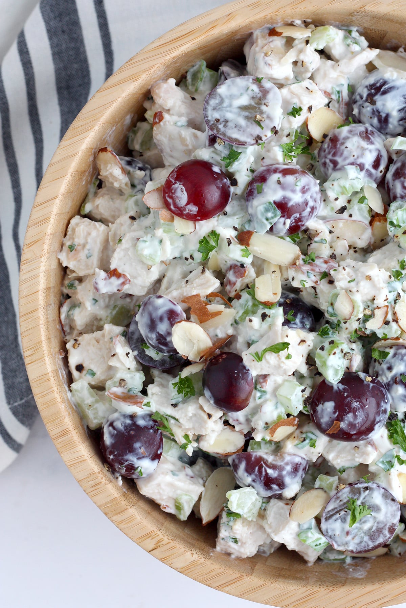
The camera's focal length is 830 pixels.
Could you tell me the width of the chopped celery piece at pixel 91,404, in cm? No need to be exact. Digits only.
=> 1
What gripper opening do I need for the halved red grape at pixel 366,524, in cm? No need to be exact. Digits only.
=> 2
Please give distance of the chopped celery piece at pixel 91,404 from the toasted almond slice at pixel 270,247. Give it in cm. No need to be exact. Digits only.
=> 7
